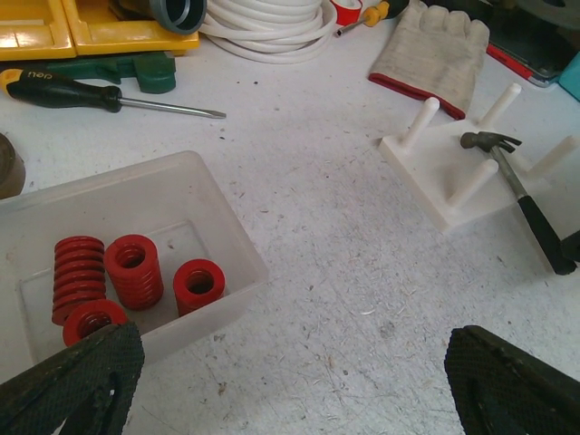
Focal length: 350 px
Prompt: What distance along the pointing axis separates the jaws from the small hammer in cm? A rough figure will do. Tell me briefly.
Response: About 32 cm, forward only.

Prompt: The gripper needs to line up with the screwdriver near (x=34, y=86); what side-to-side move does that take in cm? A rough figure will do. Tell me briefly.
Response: 23 cm left, more or less.

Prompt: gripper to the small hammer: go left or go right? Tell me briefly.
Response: Right, judging by the image.

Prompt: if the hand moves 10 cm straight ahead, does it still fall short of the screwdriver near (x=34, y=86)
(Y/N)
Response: Y

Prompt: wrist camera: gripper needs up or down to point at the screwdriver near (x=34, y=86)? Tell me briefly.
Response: It has to go up to point at the screwdriver near (x=34, y=86).

